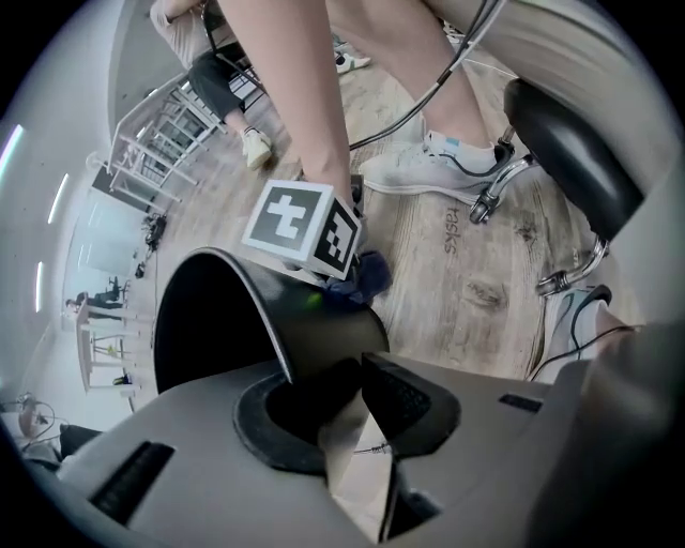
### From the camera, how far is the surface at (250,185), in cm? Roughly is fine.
That's 56 centimeters.

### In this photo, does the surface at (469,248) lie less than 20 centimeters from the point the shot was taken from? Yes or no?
no

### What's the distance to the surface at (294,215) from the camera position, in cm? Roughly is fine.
It's roughly 12 centimeters from the lens.

